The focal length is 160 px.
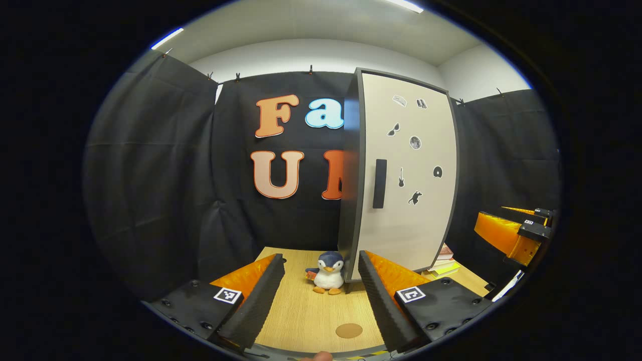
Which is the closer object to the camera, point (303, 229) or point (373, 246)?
point (373, 246)

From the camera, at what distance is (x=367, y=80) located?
0.41 m

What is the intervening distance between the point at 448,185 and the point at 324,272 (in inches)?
23.66

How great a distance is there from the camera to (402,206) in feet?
1.47

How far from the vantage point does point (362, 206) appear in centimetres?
45.4

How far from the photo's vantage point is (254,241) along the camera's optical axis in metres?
1.01

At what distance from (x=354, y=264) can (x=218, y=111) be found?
4.199 ft

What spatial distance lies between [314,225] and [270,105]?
3.008 ft

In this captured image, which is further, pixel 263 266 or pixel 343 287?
pixel 343 287

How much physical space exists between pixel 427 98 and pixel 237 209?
120.6 cm

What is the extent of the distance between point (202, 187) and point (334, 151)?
2.783ft

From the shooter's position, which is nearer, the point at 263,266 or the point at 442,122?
the point at 263,266

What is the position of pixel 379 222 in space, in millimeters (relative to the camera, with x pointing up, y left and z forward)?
(-135, -169, 456)

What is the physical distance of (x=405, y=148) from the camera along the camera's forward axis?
428 mm

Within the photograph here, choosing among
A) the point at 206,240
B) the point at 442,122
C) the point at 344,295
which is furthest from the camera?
the point at 206,240

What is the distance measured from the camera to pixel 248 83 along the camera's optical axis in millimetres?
881

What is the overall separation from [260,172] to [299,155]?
0.26 m

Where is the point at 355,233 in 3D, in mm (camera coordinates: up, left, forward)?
(-175, -97, 464)

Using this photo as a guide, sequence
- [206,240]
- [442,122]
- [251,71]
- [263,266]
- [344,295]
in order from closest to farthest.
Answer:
[263,266]
[442,122]
[344,295]
[206,240]
[251,71]

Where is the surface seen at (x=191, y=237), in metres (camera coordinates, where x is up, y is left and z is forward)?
(-0.364, 0.768, 0.653)

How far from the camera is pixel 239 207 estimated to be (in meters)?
0.97

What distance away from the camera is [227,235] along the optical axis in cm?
89.5

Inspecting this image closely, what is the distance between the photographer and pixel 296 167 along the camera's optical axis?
92.8cm
